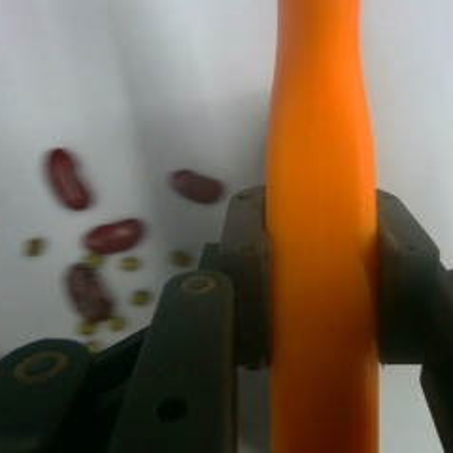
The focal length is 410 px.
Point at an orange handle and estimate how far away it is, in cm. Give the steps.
Position in the image: (321, 174)
Endpoints: (267, 227), (376, 225)
Apparent size = sqrt((376 - 267)^2 + (227 - 225)^2) = 109 px
Real size ≈ 1.9 cm
Distance from the camera = focal length * real size / apparent size = 410 * 1.9 / 109 = 7.1 cm
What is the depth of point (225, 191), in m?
0.13
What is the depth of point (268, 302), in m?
0.07
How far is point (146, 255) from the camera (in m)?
0.12
